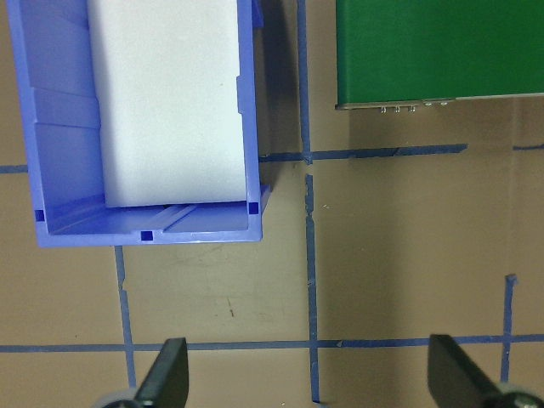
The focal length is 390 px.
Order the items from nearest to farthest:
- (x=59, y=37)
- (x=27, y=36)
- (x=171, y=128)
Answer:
(x=27, y=36)
(x=59, y=37)
(x=171, y=128)

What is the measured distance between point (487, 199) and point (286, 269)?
0.250m

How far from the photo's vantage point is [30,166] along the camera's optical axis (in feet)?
1.123

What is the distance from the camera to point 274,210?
47.5cm

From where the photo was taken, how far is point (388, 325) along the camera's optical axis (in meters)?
0.490

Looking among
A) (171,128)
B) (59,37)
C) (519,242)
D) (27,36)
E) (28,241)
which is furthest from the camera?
(28,241)

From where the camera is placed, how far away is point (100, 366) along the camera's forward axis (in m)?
0.523

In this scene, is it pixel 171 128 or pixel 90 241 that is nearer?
pixel 90 241

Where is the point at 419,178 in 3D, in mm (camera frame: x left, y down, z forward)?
(-168, -30, 459)

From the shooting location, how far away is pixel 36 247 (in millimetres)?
501

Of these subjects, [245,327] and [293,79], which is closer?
[293,79]

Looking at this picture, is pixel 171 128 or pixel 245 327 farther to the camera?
pixel 245 327

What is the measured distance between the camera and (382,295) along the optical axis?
484 mm

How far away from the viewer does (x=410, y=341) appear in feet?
1.612

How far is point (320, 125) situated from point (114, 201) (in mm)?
250

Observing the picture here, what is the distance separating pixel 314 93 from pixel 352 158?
0.086m

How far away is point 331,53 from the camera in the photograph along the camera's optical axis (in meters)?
0.442

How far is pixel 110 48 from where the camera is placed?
0.422 meters

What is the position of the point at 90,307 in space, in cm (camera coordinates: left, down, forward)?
(24.0, 13.4, 51.0)

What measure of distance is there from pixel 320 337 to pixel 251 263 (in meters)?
0.128

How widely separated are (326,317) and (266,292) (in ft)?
0.268

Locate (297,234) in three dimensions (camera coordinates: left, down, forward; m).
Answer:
(-0.026, 0.036, 0.478)

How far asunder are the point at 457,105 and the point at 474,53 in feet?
0.271
